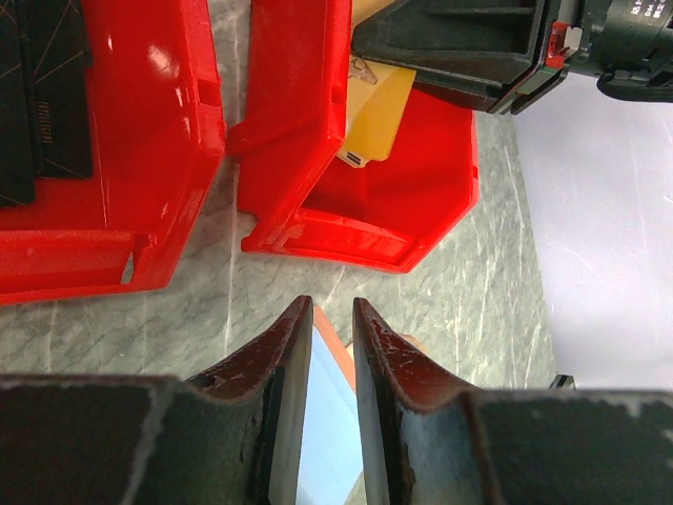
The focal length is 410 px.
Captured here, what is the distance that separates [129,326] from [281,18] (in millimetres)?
156

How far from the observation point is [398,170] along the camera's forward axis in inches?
10.45

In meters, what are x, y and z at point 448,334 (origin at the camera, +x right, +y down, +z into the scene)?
(0.097, 0.068, 0.353)

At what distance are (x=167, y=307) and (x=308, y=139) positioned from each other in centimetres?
9.7

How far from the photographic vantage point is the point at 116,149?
158 millimetres

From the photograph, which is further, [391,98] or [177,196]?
[391,98]

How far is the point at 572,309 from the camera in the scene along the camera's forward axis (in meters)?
0.56

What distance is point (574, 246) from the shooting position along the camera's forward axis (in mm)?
525

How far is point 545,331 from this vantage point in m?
0.53

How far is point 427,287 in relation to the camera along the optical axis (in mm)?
335

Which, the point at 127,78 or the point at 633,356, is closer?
the point at 127,78

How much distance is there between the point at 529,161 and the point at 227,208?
439 mm

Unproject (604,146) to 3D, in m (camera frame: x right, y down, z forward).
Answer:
(0.311, -0.126, 0.472)

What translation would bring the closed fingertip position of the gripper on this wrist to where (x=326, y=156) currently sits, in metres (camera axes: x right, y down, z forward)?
(-0.005, -0.057, 0.009)

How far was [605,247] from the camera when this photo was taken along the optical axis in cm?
50.5

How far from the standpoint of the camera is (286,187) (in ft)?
0.55

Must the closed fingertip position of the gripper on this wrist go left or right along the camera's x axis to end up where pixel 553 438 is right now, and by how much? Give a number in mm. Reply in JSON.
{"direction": "right", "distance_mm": 17}

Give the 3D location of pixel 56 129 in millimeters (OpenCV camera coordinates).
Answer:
(-104, -47, 152)

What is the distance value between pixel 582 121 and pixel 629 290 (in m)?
0.22

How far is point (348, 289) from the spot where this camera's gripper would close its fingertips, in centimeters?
11.9

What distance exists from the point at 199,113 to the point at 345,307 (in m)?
0.17

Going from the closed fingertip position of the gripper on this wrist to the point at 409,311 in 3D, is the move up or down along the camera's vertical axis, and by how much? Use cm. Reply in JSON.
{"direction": "down", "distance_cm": 2.5}

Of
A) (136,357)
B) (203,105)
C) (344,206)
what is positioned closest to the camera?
(203,105)

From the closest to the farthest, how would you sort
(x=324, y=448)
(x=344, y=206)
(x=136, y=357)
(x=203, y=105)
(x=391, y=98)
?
(x=203, y=105) → (x=136, y=357) → (x=391, y=98) → (x=324, y=448) → (x=344, y=206)

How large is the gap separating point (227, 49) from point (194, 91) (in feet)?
0.38

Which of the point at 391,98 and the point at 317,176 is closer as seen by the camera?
the point at 317,176

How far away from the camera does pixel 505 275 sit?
44.6 cm
